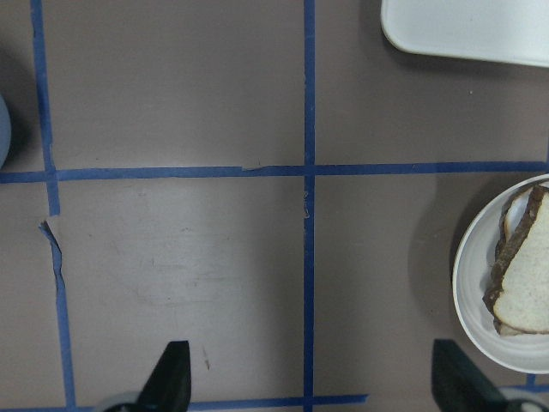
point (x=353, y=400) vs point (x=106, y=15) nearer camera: Point (x=106, y=15).
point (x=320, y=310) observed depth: 15.8 inches.
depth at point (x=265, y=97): 14.5 inches.
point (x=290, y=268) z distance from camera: 15.5 inches.
